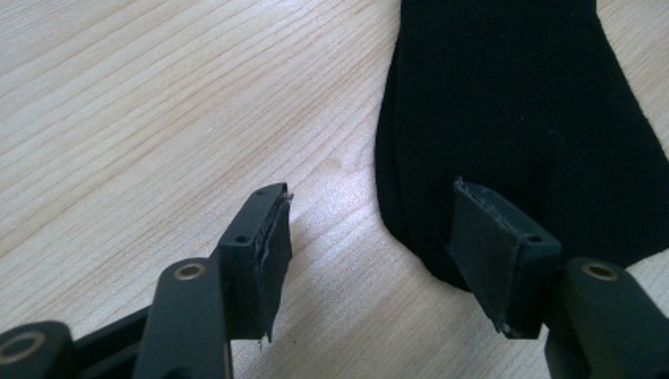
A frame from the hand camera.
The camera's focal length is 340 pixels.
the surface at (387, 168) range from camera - 11 cm
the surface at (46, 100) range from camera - 14 cm
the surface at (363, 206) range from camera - 12 cm
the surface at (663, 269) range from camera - 10 cm
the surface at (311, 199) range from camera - 12 cm
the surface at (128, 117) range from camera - 13 cm
